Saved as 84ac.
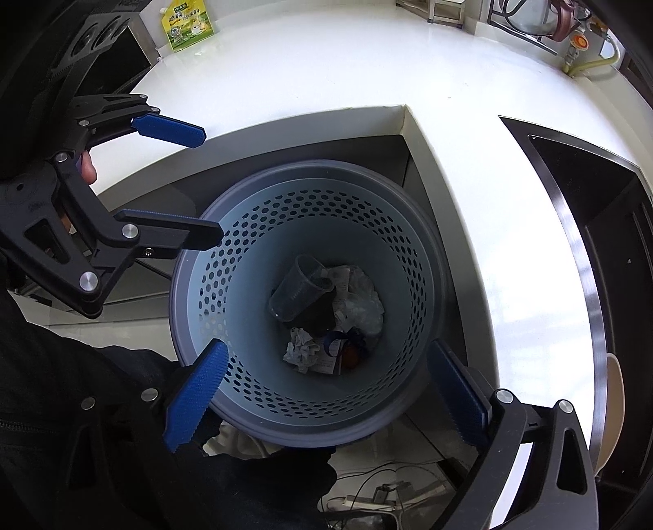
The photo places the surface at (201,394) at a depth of 3.2 inches.
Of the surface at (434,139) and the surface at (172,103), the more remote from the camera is the surface at (172,103).
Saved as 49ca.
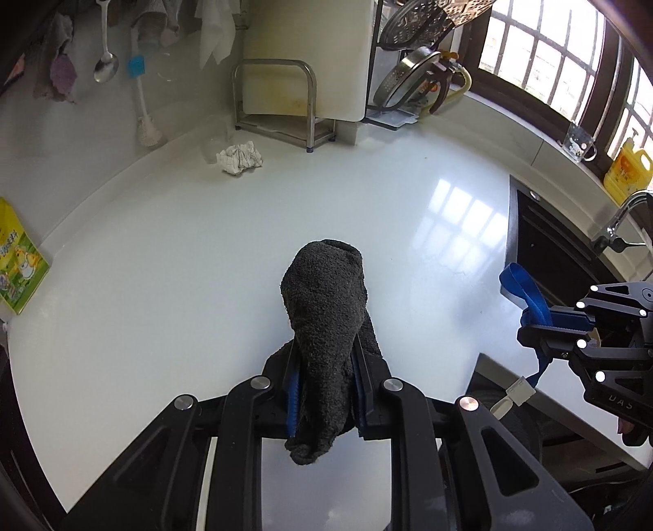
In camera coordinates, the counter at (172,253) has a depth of 10.3 inches.
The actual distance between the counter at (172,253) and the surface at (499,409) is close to 14.2 inches.
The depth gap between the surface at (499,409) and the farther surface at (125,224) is 6.2 inches.
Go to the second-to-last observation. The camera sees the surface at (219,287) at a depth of 11.1 inches.
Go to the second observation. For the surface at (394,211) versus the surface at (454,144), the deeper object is the surface at (454,144).
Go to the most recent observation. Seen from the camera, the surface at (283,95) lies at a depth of 14.2 inches.
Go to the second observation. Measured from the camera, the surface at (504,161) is 20.1 inches away.
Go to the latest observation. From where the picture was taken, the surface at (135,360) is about 7.2 inches away.
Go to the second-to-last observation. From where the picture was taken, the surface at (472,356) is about 5.3 inches away.
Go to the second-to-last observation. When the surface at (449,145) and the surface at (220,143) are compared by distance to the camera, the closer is the surface at (449,145).
